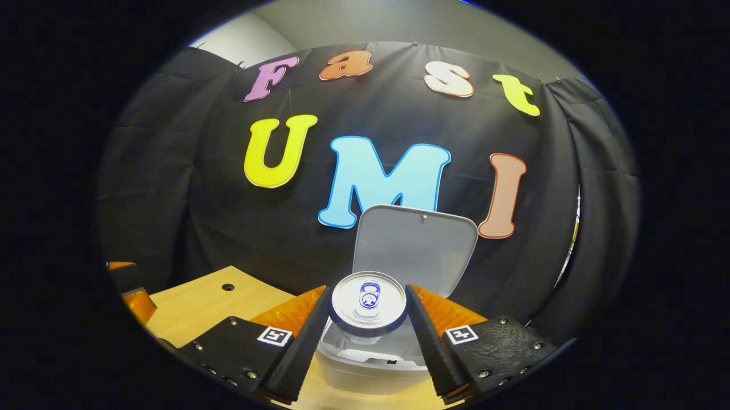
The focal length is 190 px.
(1) What's the depth to the point at (502, 181)?
Options: 876 mm | 424 mm | 609 mm | 1260 mm
Solution: 424 mm
(2) Would you say the point at (360, 87) or the point at (333, 307) is farther from the camera?
Options: the point at (333, 307) | the point at (360, 87)
Solution: the point at (360, 87)
(3) Which is closest to the camera between the point at (301, 220) and the point at (387, 270)?
Options: the point at (387, 270) | the point at (301, 220)
Solution: the point at (387, 270)
(4) The point at (509, 277) is how far from the camera?
Options: 191 mm | 714 mm | 297 mm | 460 mm
Solution: 460 mm
(5) How far is the point at (258, 156) from me, looking through this camera?
Options: 863 mm | 543 mm | 214 mm | 341 mm
Solution: 543 mm
(6) What's the straight distance from the point at (509, 277) over to the point at (258, 156)?
Options: 575 mm | 1034 mm | 320 mm
Solution: 1034 mm
